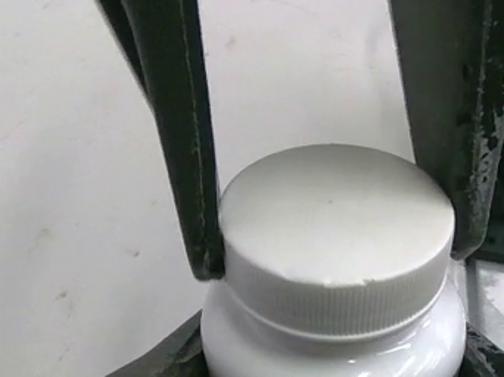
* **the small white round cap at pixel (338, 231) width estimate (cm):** 3.5
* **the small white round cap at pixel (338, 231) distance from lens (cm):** 9.0
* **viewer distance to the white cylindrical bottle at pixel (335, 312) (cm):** 8.5
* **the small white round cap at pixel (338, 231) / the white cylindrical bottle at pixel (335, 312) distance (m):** 0.013
